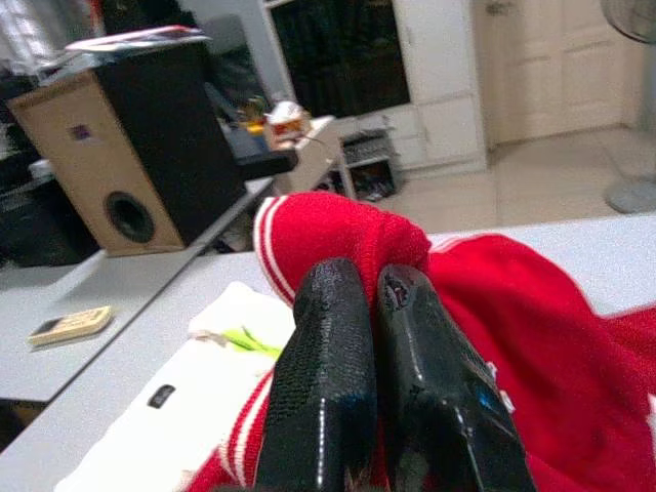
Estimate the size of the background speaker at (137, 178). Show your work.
True size ≈ 33.2 cm
Opposite edges: (100, 67), (162, 250)
Size in pixels = √((162 − 100)² + (250 − 67)²) = 193 px
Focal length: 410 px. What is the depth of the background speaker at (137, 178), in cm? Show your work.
Depth = focal length × true size ÷ size in pixels = 410 × 33.2 ÷ 193 = 70.5 cm
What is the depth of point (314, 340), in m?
0.064
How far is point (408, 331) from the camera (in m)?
0.066
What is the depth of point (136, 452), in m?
0.382
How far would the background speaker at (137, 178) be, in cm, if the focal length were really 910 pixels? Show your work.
Depth = focal length × true size ÷ size in pixels = 910 × 33.2 ÷ 193 = 156.5 cm
